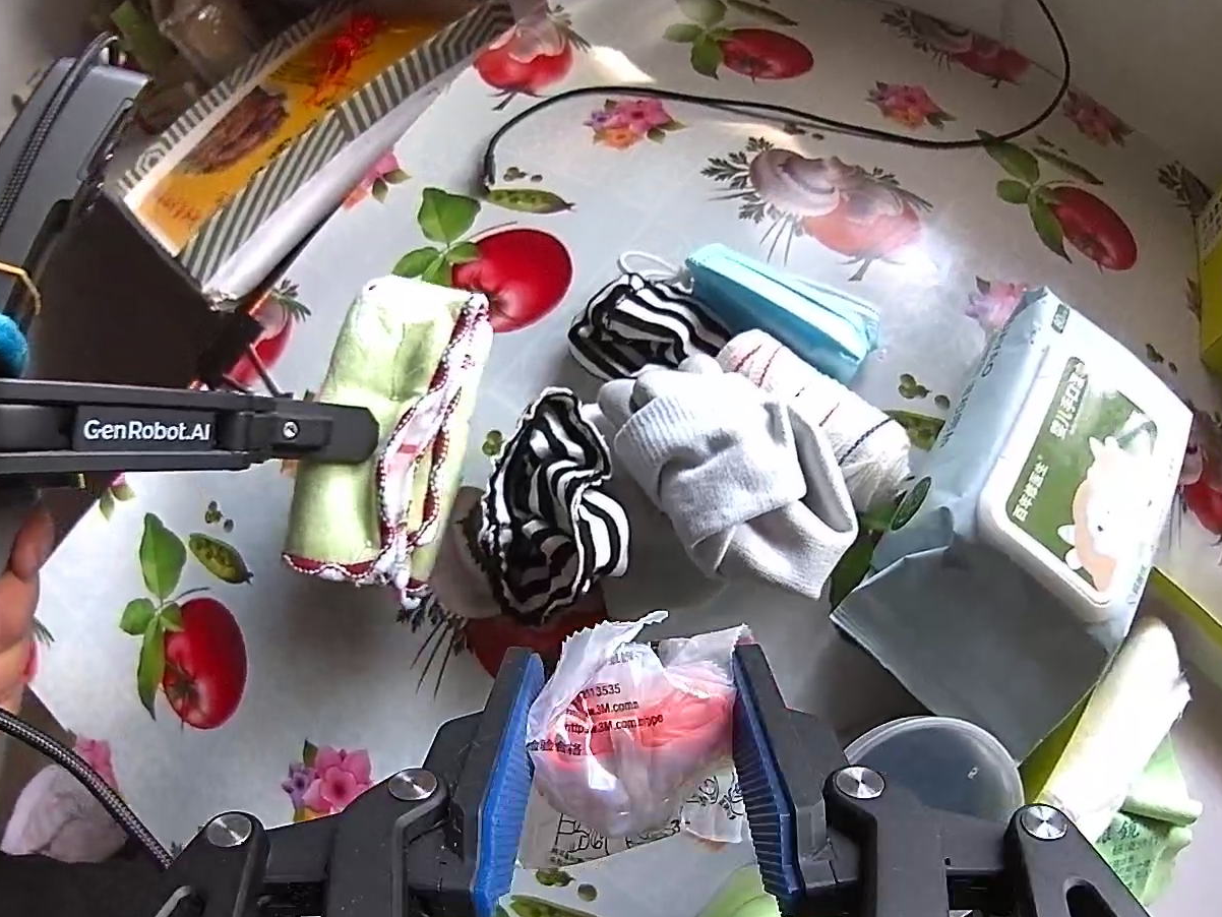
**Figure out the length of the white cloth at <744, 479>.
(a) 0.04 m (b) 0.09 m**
(b) 0.09 m

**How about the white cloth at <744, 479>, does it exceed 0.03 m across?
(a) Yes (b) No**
(a) Yes

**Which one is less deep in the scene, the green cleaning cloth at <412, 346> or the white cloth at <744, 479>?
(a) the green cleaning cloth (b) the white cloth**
(b) the white cloth

